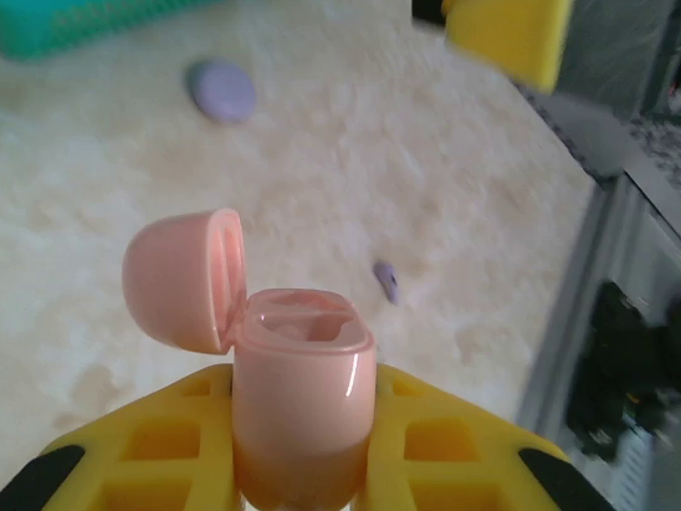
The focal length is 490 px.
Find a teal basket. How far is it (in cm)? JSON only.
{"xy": [78, 1], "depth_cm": 23.9}
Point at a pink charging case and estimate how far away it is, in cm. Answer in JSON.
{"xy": [306, 348], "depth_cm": 6.8}
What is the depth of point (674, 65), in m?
0.160
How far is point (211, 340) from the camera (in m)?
0.078
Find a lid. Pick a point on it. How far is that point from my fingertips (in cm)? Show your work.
Where the fingertips would meet: at (300, 395), depth ≈ 9.4 cm
Lid: at (184, 277), depth ≈ 7.6 cm
Forward = object depth − fingertip depth = 7.6 − 9.4 = -1.8 cm
Right of the fingertips ≈ -1.8 cm
Down from the fingertips ≈ -2.5 cm
Straight-line distance = √(forward² + right² + down²) = √((-1.8)² + (-1.8)² + (-2.5)²) = 3.6 cm
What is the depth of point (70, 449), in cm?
6.6
